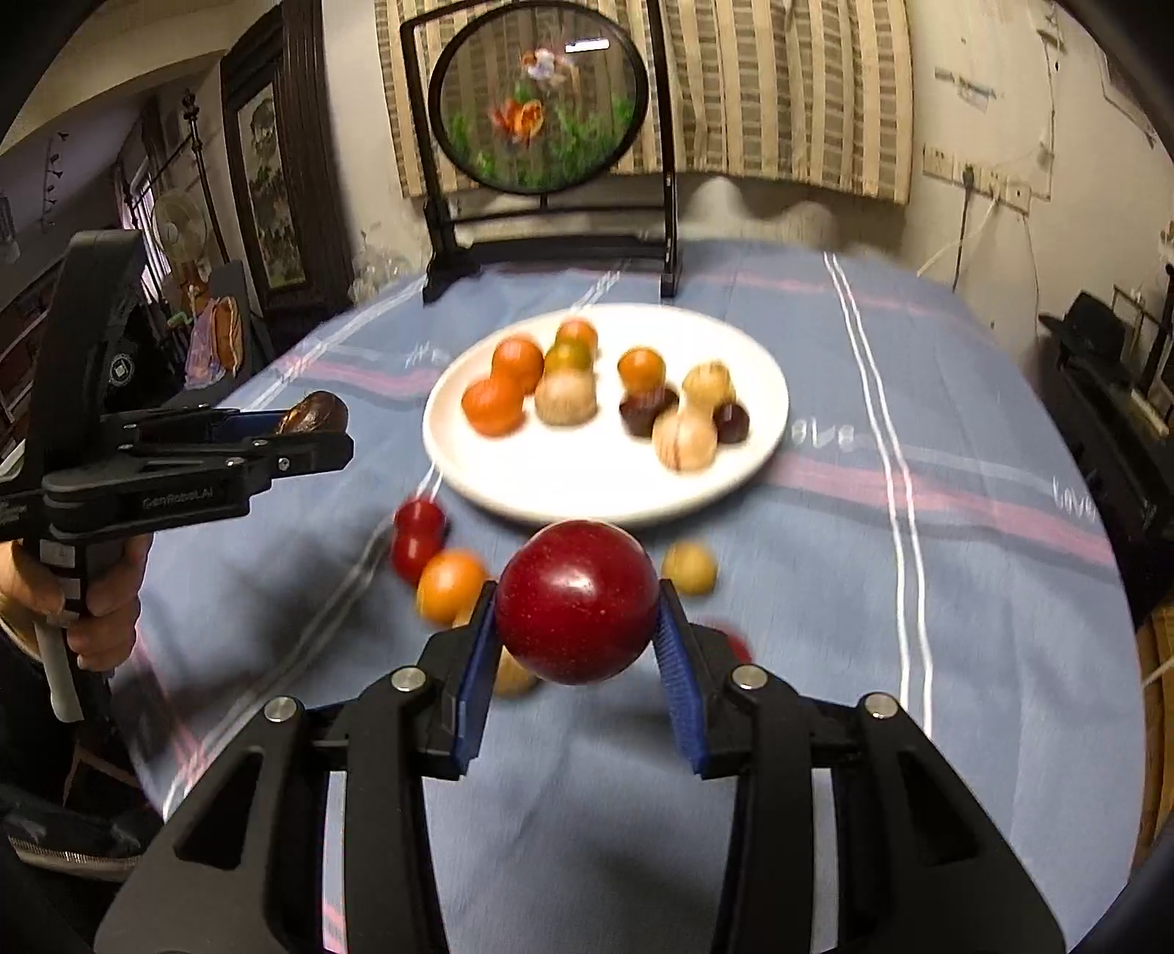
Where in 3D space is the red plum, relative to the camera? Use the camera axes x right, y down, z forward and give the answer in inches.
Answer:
(0.0, 1.0, 3.6)
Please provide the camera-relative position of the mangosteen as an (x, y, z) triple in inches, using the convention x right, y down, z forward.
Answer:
(-4.8, -1.1, 7.1)
